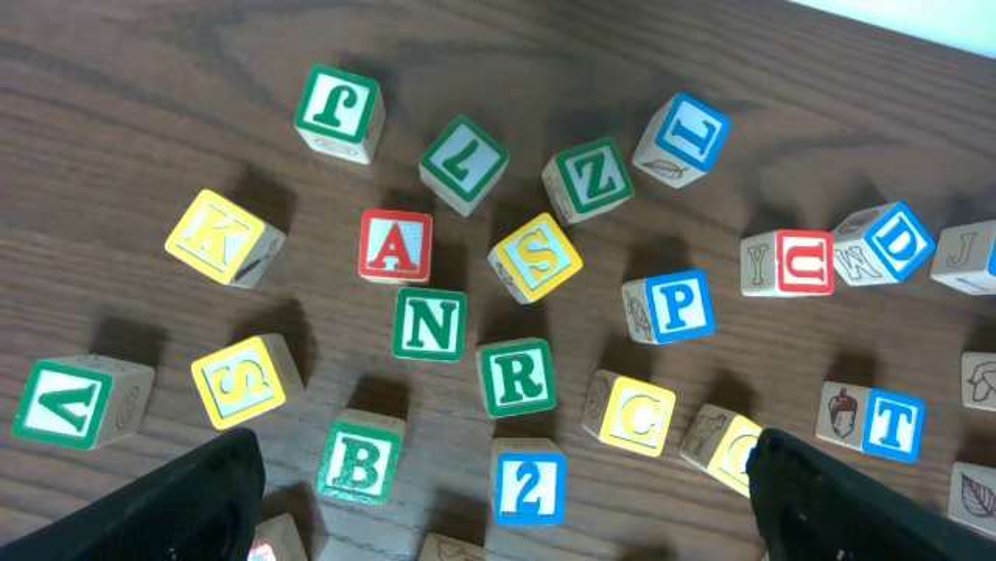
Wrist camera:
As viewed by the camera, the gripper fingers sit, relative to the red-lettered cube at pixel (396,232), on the right.
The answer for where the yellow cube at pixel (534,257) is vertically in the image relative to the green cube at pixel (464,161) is down.
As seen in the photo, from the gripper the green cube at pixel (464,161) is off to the left.
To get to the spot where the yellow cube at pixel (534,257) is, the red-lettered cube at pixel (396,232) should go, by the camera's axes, 6.0cm right, 1.0cm down and 0.7cm forward.
